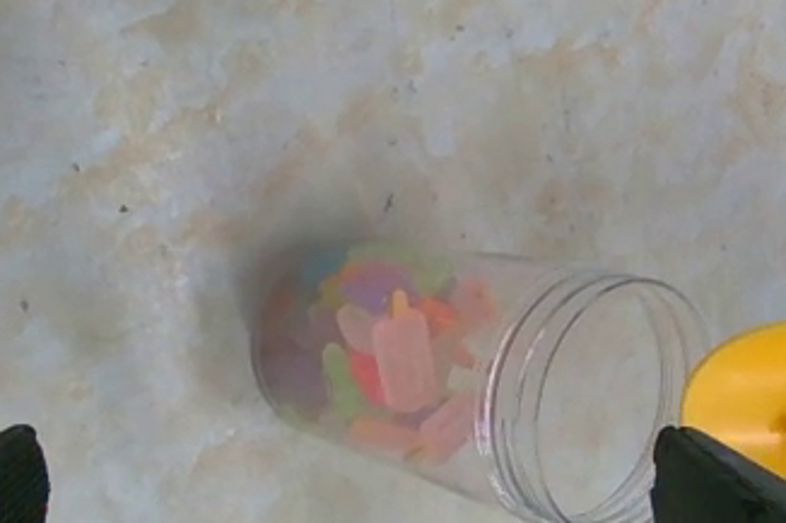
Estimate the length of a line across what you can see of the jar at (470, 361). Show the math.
Actual span ≈ 5.9 cm
Edges: (433, 481), (504, 256)
Span in pixels = sqrt((504 - 433)^2 + (481 - 256)^2) = 236 px
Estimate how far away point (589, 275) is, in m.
0.235
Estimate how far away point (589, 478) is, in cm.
23.3
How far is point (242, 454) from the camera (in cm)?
32.1
